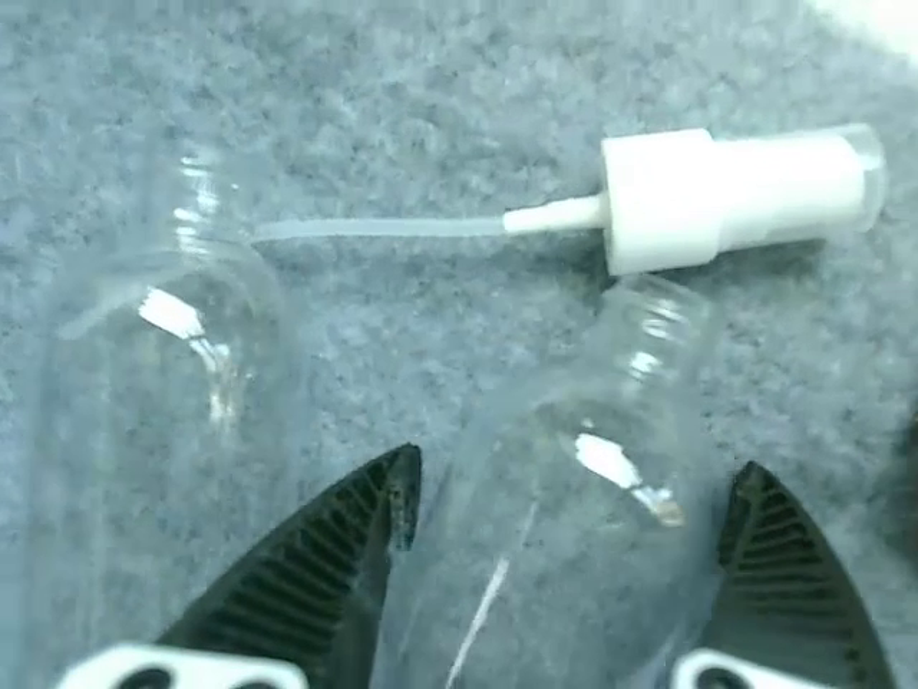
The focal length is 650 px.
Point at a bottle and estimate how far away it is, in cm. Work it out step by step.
Pixel: (562, 563)
Edges: (450, 475), (724, 504)
Apparent size = √((724 − 450)² + (504 − 475)²) = 276 px
Physical size ≈ 5.1 cm
Distance = focal length × physical size ÷ apparent size = 650 × 5.1 ÷ 276 = 12.0 cm
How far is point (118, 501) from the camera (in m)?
0.13
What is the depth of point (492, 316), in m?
0.12
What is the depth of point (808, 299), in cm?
11.6
